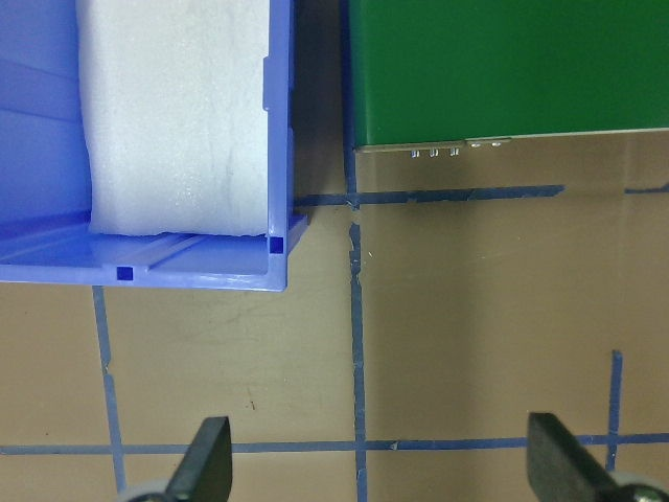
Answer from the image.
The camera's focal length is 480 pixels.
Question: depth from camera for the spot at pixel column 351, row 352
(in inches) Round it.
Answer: 18 in

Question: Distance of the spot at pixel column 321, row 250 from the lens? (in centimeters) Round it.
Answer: 44 cm

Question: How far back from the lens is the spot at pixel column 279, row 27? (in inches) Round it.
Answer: 11 in

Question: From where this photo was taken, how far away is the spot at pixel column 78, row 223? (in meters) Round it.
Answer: 0.40 m

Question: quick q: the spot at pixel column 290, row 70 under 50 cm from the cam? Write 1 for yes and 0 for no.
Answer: 1

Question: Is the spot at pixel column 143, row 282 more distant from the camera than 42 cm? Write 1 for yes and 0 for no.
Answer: 0

